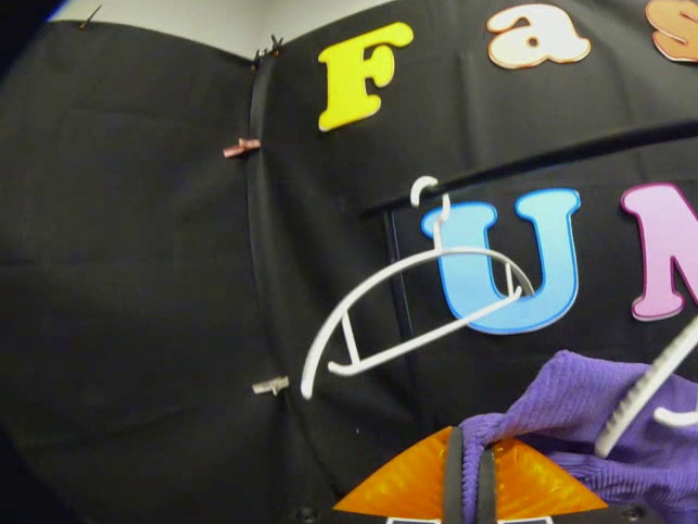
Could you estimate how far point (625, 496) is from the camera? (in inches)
About 3.4 in
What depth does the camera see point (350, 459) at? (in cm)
About 95.8 cm
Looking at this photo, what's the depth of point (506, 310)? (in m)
About 0.649 m
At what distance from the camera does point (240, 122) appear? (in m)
About 0.961 m
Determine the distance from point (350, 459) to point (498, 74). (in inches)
About 50.2 in
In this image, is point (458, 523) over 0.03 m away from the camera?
Yes
